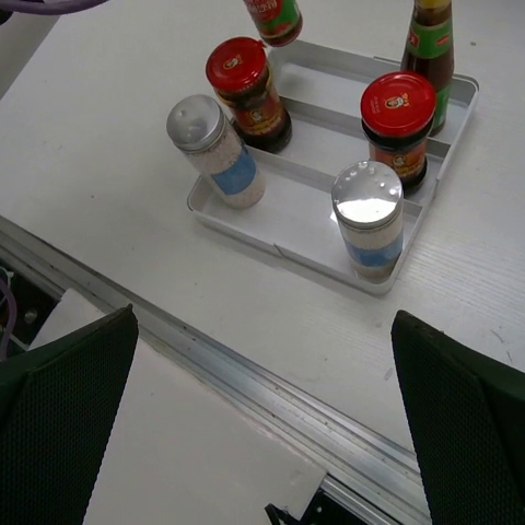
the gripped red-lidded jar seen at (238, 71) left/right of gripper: left
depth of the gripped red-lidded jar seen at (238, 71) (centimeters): 43.6
